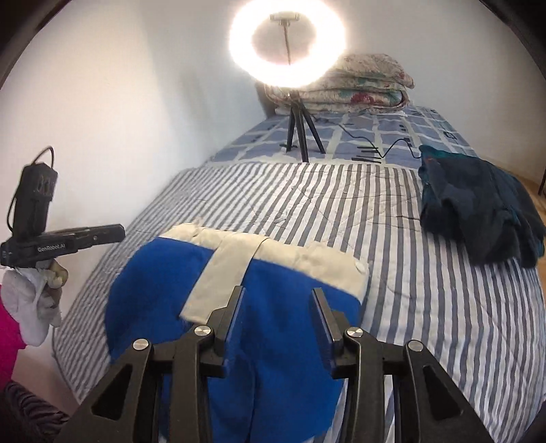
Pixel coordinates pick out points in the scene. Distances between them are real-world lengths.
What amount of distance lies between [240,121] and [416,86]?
1199 mm

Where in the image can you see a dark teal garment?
[477,211]

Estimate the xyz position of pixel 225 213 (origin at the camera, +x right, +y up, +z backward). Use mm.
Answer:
(-101, 46, -428)

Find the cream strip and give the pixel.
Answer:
[221,276]

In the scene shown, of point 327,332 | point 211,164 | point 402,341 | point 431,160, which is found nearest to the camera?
point 327,332

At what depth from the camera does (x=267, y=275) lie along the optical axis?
222 millimetres

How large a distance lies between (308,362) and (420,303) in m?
0.163

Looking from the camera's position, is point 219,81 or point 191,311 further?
point 219,81

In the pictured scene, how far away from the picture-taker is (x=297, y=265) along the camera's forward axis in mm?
225

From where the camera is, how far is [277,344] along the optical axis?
16.2 cm

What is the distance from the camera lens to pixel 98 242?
173mm

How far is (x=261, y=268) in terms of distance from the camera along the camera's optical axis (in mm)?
232

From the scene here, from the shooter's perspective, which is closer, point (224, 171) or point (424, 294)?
point (424, 294)

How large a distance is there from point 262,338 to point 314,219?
0.774 feet

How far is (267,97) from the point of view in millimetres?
939

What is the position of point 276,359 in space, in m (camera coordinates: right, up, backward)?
(0.002, -0.102, -0.152)

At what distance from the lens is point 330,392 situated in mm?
128

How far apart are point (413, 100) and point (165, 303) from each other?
5.397 feet

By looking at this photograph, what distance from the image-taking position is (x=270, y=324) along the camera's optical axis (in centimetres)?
17.7
